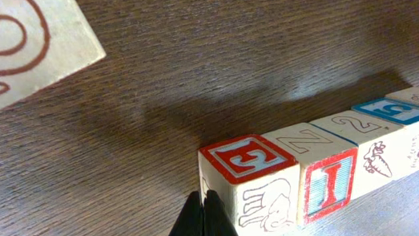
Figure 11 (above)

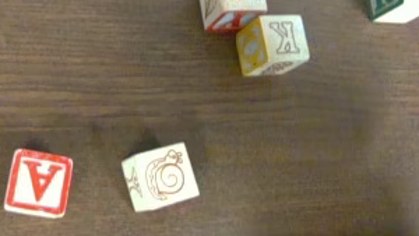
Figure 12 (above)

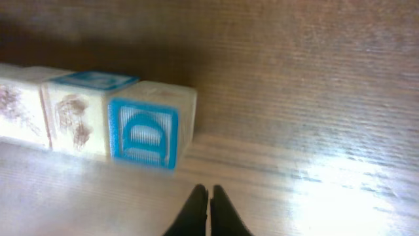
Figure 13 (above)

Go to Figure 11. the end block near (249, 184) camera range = 89 mm
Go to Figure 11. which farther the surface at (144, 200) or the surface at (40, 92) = the surface at (144, 200)
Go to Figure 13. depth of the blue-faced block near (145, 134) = 86 mm
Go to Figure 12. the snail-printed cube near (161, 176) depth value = 242 mm
